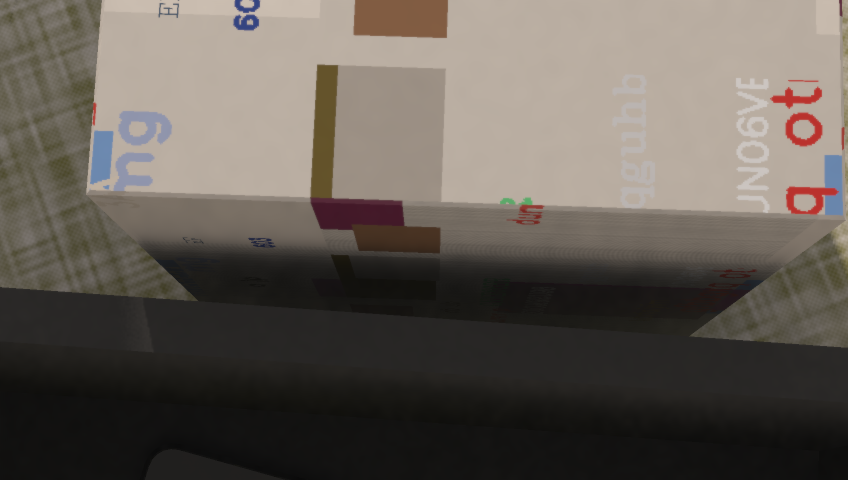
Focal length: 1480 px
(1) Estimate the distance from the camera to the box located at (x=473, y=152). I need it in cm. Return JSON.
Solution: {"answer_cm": 29.5}
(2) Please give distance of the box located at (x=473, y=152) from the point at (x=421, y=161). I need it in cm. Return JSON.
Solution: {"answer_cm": 1.1}
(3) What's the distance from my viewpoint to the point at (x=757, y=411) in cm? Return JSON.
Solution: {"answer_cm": 36.7}
